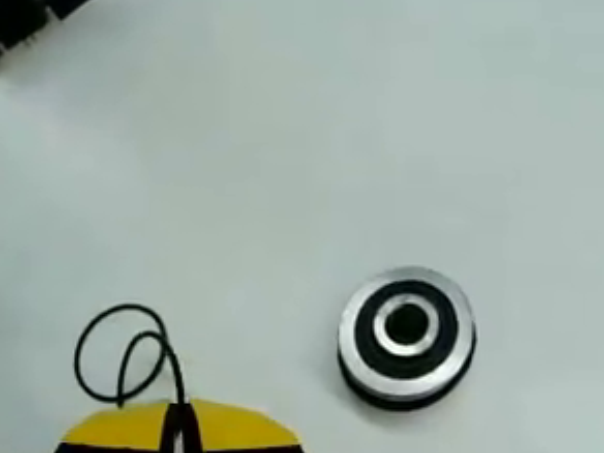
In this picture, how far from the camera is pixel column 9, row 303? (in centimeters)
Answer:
18.8 cm
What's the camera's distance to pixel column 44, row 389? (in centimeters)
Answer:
15.5 cm
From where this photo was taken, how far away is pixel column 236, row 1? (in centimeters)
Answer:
33.5 cm
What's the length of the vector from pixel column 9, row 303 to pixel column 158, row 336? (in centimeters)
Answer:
9.6 cm
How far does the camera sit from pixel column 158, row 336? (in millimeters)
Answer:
163 mm
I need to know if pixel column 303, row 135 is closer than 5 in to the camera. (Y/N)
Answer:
N
